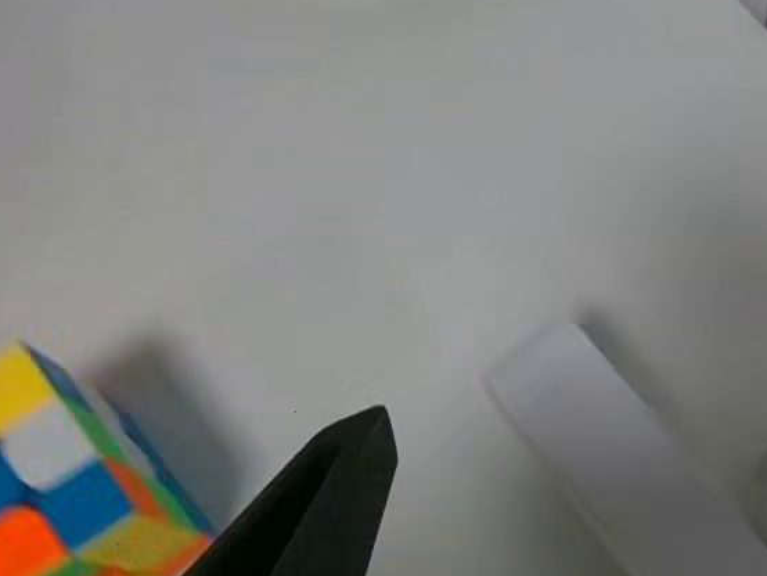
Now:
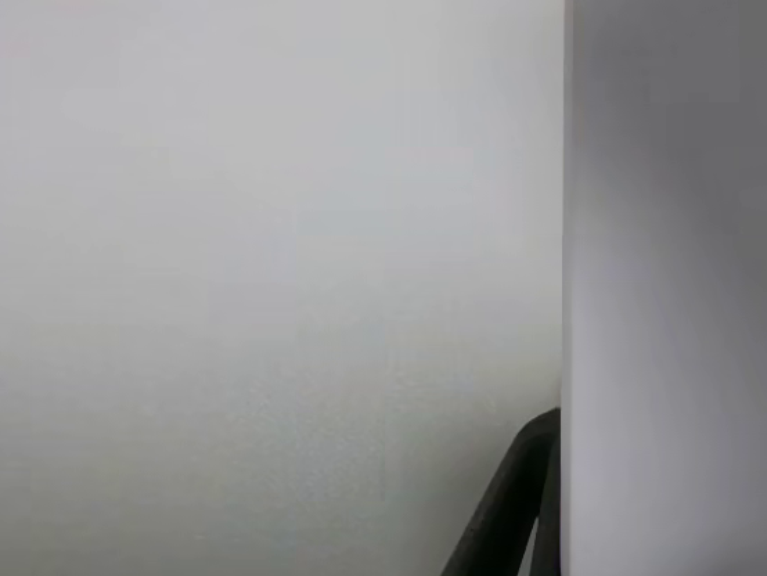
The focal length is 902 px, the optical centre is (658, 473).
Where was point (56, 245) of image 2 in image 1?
[419, 489]
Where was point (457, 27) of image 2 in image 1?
[599, 350]
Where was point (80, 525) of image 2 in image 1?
out of view
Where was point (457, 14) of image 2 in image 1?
[598, 344]
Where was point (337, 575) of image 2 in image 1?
out of view
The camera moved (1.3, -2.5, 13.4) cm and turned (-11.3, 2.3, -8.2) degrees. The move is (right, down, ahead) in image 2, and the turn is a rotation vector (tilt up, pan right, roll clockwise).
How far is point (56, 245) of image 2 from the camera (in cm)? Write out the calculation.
Same point in image 1: (419, 489)
Lens distortion: small
Without the rotation = (419, 489) rotated by (11.3, -2.3, 8.2) degrees = (388, 271)
Shift in x = 388 - 56 = 332 px
Pixels from centre = 388 - 658 = -270 px
Depth = (focal length × move right - pixels from centre × move ahead) / shift = (902 × 1.3 - (-270) × 13.4) / 332 = (1172.6 - (-3618)) / 332 = 4790.6 / 332 = 14.4 cm
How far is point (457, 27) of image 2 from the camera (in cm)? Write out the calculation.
Same point in image 1: (599, 350)
Lens distortion: small
Without the rotation = (599, 350) rotated by (11.3, -2.3, 8.2) degrees = (591, 151)
Shift in x = 591 - 457 = 134 px
Pixels from centre = 591 - 658 = -67 px
Depth = (focal length × move right - pixels from centre × move ahead) / shift = (902 × 1.3 - (-67) × 13.4) / 134 = (1172.6 - (-897.8)) / 134 = 2070.4 / 134 = 15.5 cm
